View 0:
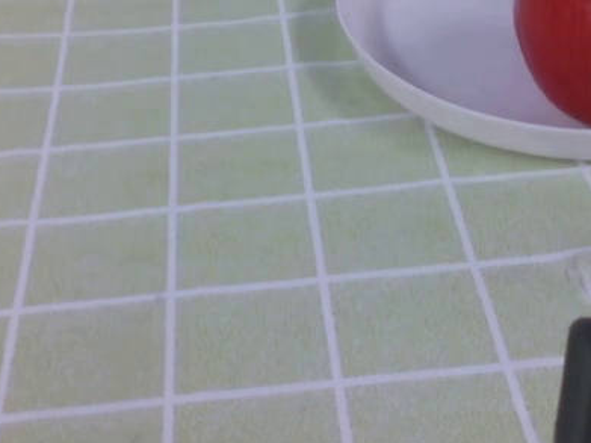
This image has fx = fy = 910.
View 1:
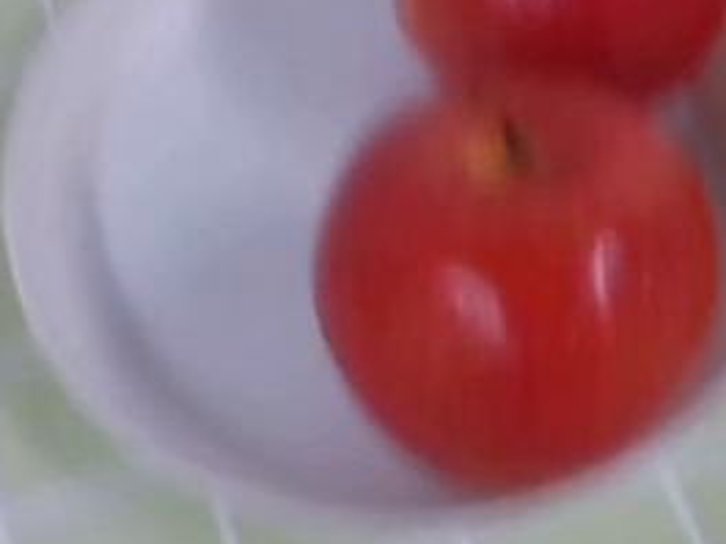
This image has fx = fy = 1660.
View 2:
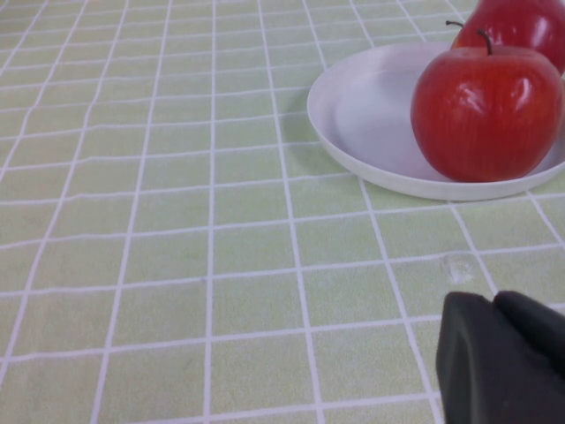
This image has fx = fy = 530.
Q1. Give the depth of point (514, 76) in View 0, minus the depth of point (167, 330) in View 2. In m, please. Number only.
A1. 0.093

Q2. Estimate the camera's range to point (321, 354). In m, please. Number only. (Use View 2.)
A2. 0.248

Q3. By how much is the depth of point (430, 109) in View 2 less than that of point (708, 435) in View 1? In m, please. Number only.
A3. 0.067

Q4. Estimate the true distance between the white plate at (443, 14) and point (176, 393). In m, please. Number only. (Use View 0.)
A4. 0.215

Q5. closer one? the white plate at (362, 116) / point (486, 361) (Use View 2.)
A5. point (486, 361)

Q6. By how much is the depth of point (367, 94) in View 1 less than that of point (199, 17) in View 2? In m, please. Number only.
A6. 0.137

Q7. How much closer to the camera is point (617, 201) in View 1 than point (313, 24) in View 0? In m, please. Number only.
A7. 0.083

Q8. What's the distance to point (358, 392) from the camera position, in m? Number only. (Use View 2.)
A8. 0.233

